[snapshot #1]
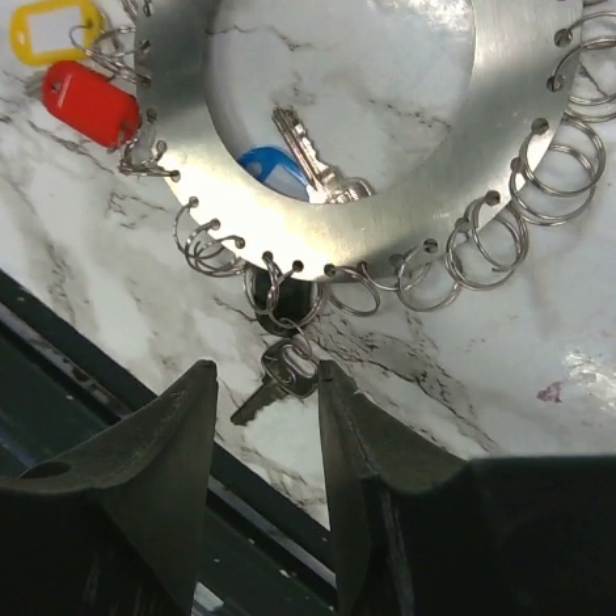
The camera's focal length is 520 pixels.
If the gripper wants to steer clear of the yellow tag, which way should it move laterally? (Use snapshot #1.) right
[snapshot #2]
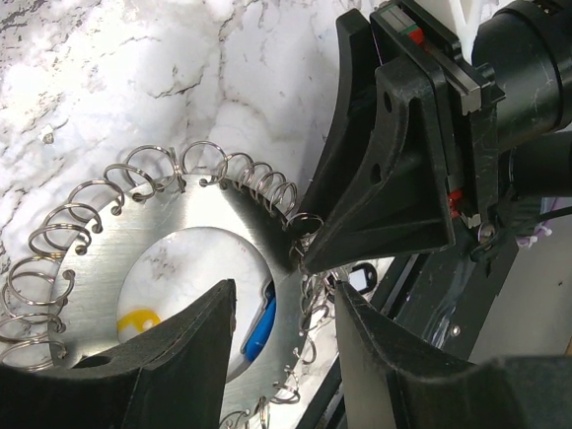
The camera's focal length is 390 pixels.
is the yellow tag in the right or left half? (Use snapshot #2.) left
